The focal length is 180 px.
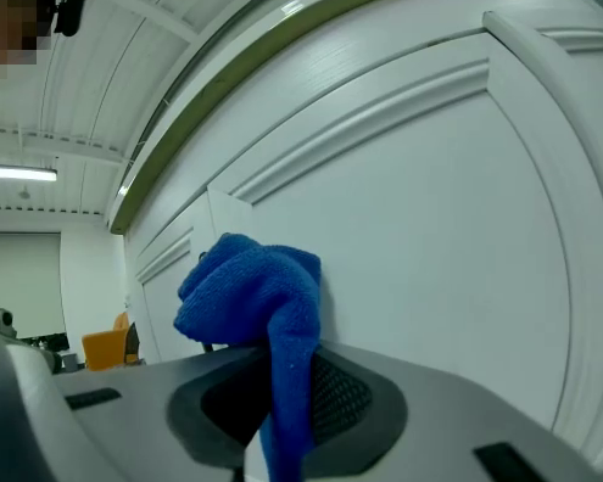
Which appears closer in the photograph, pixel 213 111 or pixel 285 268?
pixel 285 268

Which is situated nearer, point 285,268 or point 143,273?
point 285,268

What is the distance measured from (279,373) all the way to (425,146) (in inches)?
5.97

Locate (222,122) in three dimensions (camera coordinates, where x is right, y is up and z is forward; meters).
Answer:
(-0.084, 0.130, 0.170)

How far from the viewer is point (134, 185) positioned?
233 mm

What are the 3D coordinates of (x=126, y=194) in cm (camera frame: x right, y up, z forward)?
(-30.4, 8.6, 23.9)

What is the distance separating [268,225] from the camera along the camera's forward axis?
0.467 ft

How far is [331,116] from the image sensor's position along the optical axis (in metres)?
0.12

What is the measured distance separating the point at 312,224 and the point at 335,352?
0.08 meters

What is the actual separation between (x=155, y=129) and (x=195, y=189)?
14.4 centimetres

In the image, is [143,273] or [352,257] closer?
[352,257]

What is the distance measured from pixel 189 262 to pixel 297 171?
161 mm

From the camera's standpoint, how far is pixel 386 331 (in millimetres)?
100

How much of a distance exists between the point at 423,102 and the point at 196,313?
7.18 inches

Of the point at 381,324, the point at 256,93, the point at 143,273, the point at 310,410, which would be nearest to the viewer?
the point at 310,410

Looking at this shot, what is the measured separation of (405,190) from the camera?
0.328 ft

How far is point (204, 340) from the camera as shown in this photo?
84 millimetres

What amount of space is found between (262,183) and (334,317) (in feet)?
0.38

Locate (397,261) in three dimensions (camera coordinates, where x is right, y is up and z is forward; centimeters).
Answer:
(5.6, -1.1, 10.1)

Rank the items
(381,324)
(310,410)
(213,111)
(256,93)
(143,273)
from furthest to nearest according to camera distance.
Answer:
(143,273) > (213,111) > (256,93) > (381,324) > (310,410)

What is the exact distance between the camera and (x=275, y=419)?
76 millimetres

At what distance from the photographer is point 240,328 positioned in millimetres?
87

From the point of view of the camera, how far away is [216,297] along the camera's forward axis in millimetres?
85
